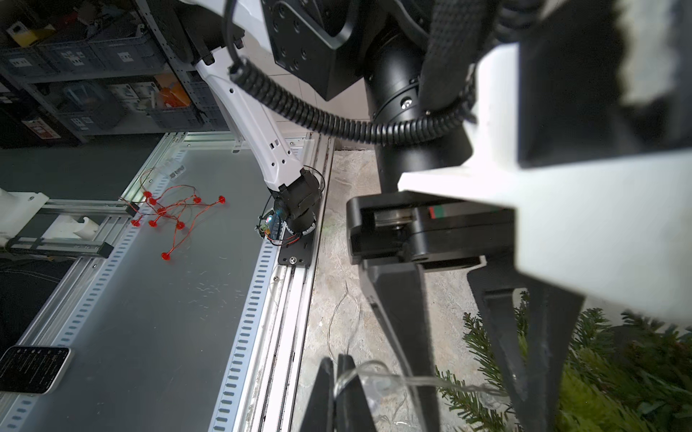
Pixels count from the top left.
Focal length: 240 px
How far away does the spot at (273, 135) sit from the point where this was shot? 0.402 metres
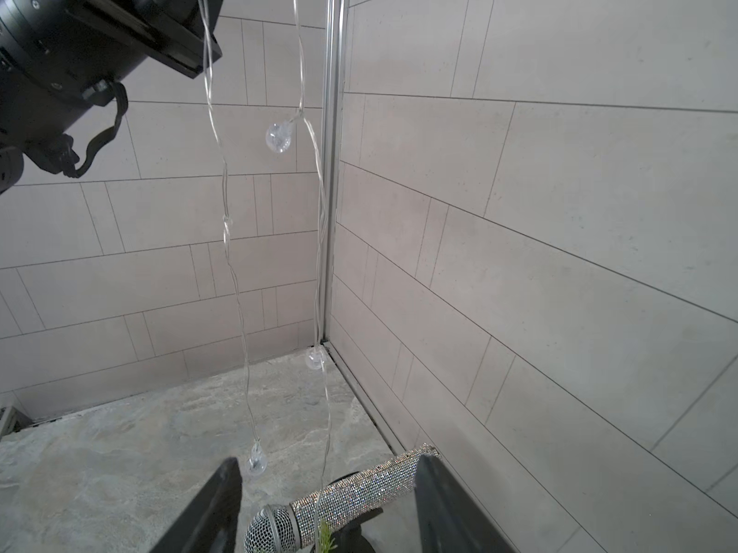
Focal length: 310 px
How far away does the spot at (464, 364) sit from the point where this was shot? 0.469 metres
